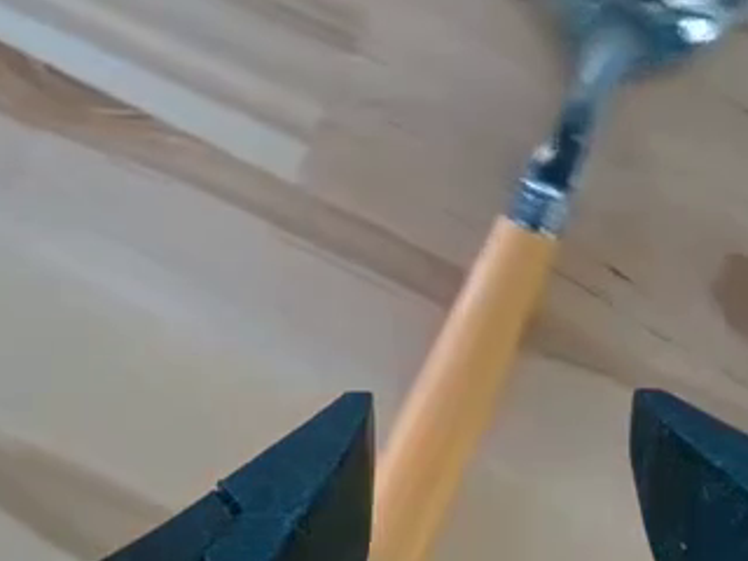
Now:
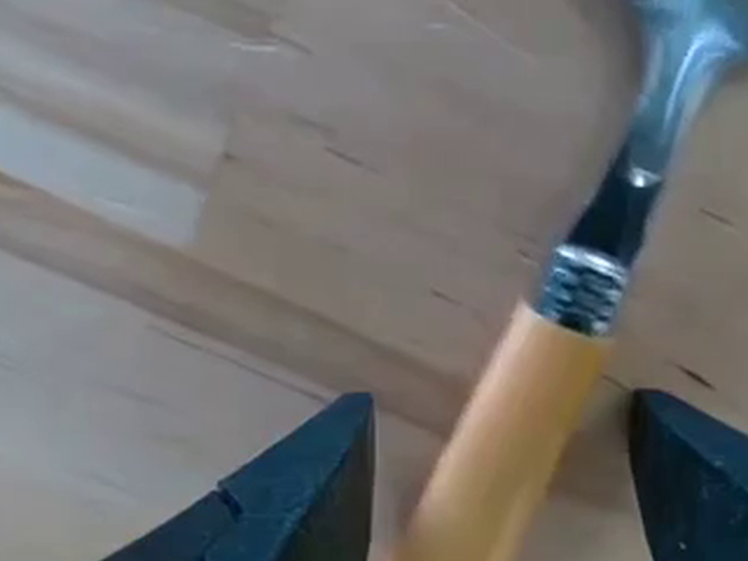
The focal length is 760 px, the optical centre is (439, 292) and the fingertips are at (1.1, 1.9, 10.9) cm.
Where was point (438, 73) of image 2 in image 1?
[455, 74]
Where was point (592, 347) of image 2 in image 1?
[546, 245]
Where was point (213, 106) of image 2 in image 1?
[317, 92]
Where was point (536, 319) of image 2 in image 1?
[509, 224]
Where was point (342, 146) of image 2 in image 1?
[398, 119]
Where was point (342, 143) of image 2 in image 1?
[395, 116]
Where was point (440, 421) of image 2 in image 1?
[445, 296]
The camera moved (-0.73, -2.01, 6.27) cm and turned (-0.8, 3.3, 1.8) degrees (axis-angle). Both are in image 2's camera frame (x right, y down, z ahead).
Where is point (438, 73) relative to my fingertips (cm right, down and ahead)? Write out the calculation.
Same point in image 1: (455, 74)
Lens distortion: small
With the camera's turn undone = (455, 74) rotated by (0.8, -3.3, -1.8) degrees = (404, 63)
Parallax in x = 404 - 438 = -34 px
Pixels from centre = 404 - 439 = -35 px
Depth = (focal length × move right - pixels from centre × move ahead) / parallax = (760 × (-0.73) - (-35) × 6.27) / (-34) = (-554.8 - (-219.45)) / (-34) = -335.35 / (-34) = 9.9 cm
Right of the camera = (x - centre x) × depth / focal length = (438 - 439) × 9.9 / 760 = 0.0 cm
Down from the camera = (y - centre y) × depth / focal length = (73 - 292) × 9.9 / 760 = -2.9 cm
From the fingertips = (right, down, depth) - fingertips = (0.0, -2.9, 9.9) - (1.1, 1.9, 10.9) = (-1.1, -4.8, -1.0) cm
If I closed now, would that point be between the fingertips? no
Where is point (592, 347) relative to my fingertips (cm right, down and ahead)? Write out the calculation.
Same point in image 1: (546, 245)
Lens distortion: small
With the camera's turn undone = (546, 245) rotated by (0.8, -3.3, -1.8) degrees = (500, 232)
Parallax in y = 232 - 347 = -115 px
Pixels from centre = 232 - 292 = -60 px
Depth = (focal length × move down - pixels from centre × move ahead) / parallax = (760 × (-2.01) - (-60) × 6.27) / (-115) = (-1527.6 - (-376.2)) / (-115) = -1151.4 / (-115) = 10.0 cm
Right of the camera = (x - centre x) × depth / focal length = (592 - 439) × 10.0 / 760 = 2.0 cm
Down from the camera = (y - centre y) × depth / focal length = (347 - 292) × 10.0 / 760 = 0.7 cm
From the fingertips = (right, down, depth) - fingertips = (2.0, 0.7, 10.0) - (1.1, 1.9, 10.9) = (0.9, -1.2, -0.9) cm
If I closed now, would that point be between the fingertips? maybe
